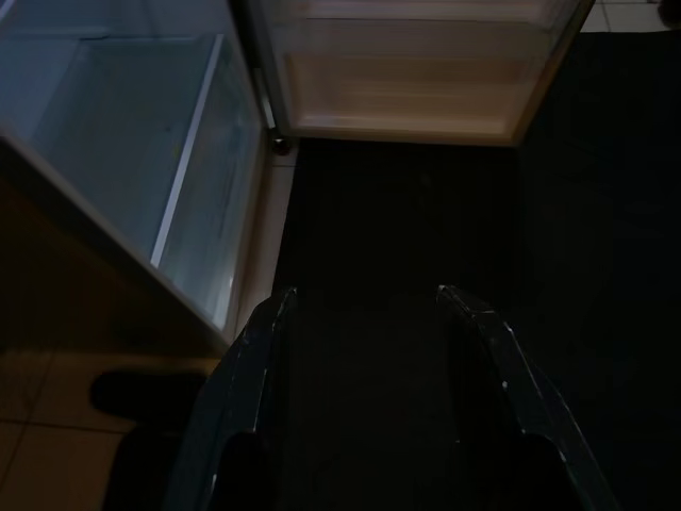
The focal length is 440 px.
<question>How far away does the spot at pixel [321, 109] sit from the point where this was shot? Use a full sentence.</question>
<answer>From the lens, the spot at pixel [321, 109] is about 78.1 centimeters away.</answer>
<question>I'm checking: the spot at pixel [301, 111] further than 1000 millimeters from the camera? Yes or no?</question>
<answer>no</answer>
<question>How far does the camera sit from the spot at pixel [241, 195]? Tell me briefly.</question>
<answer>The depth of the spot at pixel [241, 195] is 73.9 centimeters.</answer>
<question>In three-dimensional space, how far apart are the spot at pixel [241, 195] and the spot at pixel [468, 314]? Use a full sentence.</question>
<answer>The straight-line distance between the spot at pixel [241, 195] and the spot at pixel [468, 314] is 69.1 centimeters.</answer>
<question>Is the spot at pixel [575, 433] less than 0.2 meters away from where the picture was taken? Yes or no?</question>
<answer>yes</answer>
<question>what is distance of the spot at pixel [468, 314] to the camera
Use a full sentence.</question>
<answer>From the viewpoint of this photo, the spot at pixel [468, 314] is 8.7 centimeters away.</answer>
